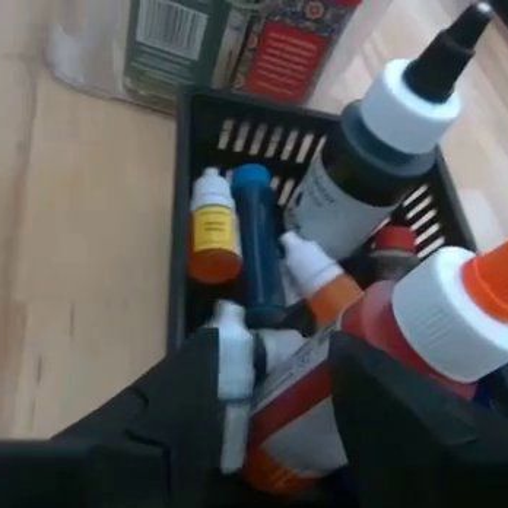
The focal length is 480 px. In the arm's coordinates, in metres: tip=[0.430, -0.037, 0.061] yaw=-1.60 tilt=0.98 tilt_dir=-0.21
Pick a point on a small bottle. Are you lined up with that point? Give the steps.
Small bottle: at (241, 383)
Going straight down, the gripper lands at: (251, 386)
Error right in the picture: about -0.003 m
Error up in the picture: about 0.001 m
Picture right, in the arm's axes = (cos(yaw), sin(yaw)) = (cos(-1.60), sin(-1.60)) = (-0.029, -1.000)
Picture up, in the arm's axes = (-sin(yaw), cos(yaw)) = (1.000, -0.029)
Move = error right * picture right + error up * picture up = -0.003 * (-0.029, -1.000) + 0.001 * (1.000, -0.029) = (0.001, 0.003) m
Goal = tip + move = (0.430, -0.037) + (0.001, 0.003) = (0.431, -0.034) m
Distance to move = sqrt(0.001^2 + 0.003^2) = 0.003 m
Lined up (within 0.02 m)? 0.003 < 0.02, so yes
